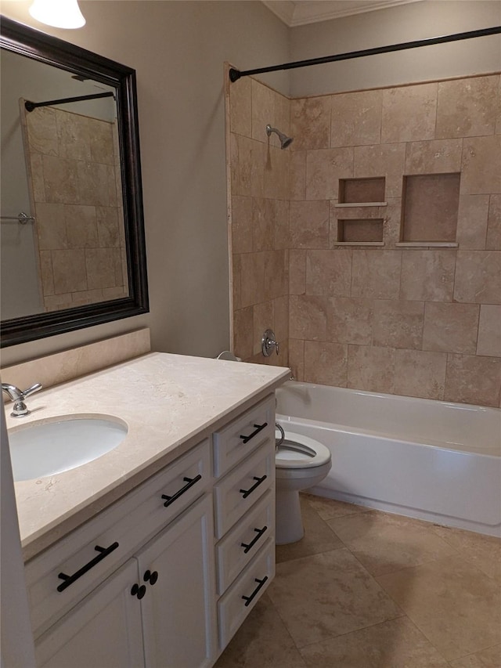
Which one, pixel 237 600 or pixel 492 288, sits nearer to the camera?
pixel 237 600

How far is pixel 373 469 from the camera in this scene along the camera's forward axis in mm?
2566

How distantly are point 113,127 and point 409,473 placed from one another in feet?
6.66

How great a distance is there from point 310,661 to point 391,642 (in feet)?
0.99

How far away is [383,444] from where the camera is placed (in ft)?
8.26

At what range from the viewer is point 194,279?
7.80 ft

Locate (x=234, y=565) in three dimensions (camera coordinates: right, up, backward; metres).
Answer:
(-0.05, -0.72, -1.58)

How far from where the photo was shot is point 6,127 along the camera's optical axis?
1.43 m

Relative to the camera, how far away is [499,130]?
109 inches

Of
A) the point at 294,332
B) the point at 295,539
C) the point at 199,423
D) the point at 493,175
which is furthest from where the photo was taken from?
the point at 294,332

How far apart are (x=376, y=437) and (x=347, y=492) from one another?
353mm

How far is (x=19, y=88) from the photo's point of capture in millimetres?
1463

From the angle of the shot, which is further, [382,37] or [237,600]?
[382,37]

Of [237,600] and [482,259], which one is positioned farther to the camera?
[482,259]

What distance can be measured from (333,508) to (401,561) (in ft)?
1.59

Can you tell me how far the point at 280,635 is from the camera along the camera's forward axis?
1806mm

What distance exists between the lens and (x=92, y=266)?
179 cm

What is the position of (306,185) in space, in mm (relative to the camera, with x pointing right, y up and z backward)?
(364, 967, -3295)

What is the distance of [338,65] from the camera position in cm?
309

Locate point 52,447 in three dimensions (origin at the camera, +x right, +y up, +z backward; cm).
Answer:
(-54, -31, -137)

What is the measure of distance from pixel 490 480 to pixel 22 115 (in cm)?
236

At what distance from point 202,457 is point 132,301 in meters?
0.87

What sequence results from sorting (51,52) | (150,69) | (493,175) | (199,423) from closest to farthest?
(199,423), (51,52), (150,69), (493,175)
